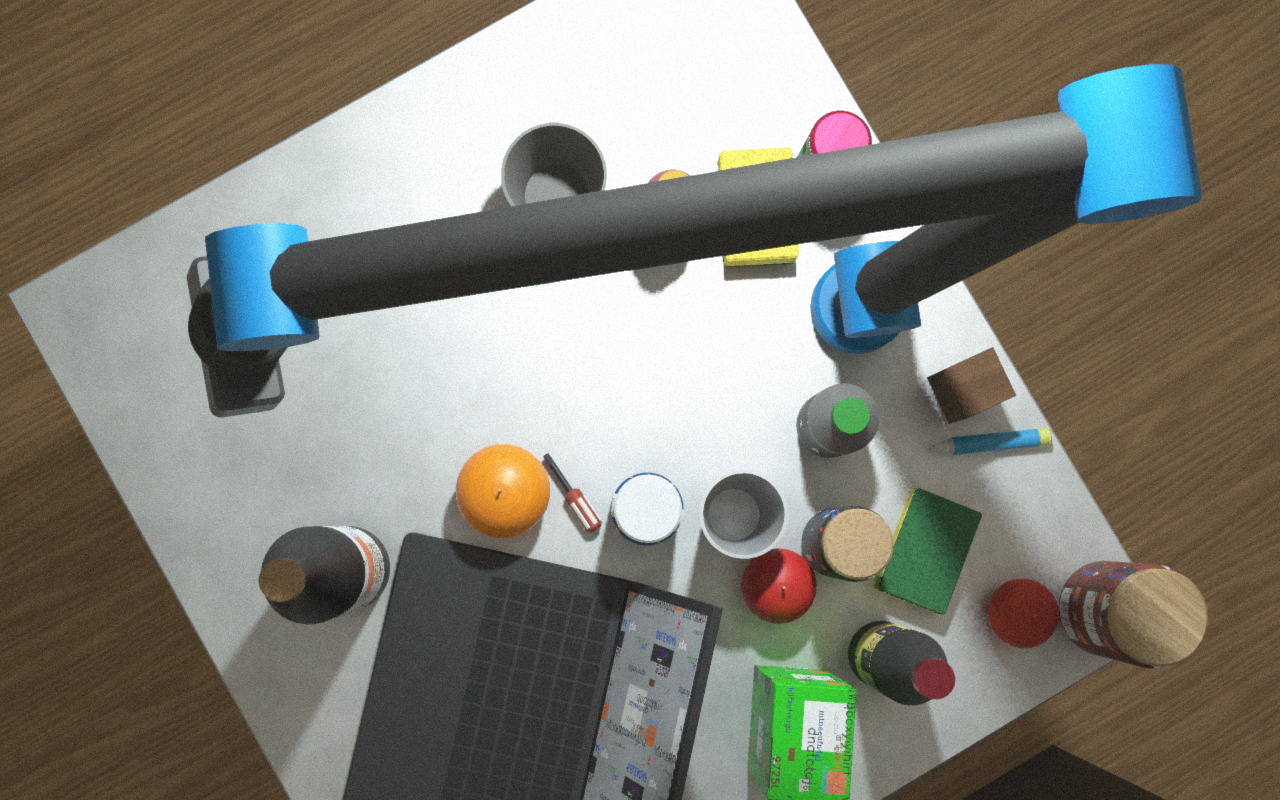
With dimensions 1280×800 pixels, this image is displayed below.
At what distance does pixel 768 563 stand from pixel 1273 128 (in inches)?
56.25

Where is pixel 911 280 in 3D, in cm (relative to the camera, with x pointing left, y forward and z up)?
(-20.3, 118.5, 8.9)

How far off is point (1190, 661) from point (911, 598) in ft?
3.61

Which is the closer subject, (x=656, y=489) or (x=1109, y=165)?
(x=1109, y=165)

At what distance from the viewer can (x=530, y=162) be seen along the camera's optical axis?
4.645ft

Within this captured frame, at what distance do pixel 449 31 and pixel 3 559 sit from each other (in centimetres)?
100.9

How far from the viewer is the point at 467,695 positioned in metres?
1.40

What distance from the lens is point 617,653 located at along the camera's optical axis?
4.561ft

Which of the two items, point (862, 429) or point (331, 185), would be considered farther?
point (331, 185)

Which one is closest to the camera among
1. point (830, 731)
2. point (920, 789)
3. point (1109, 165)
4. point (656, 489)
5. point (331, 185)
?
point (1109, 165)

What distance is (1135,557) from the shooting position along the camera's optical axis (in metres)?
2.33

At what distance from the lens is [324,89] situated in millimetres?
2353

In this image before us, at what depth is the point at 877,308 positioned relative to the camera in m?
1.29

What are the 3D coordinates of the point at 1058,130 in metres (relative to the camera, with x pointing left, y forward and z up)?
(-0.224, 0.849, 0.144)

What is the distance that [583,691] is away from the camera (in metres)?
1.40

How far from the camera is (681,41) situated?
1.46m

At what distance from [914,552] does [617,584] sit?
265 millimetres
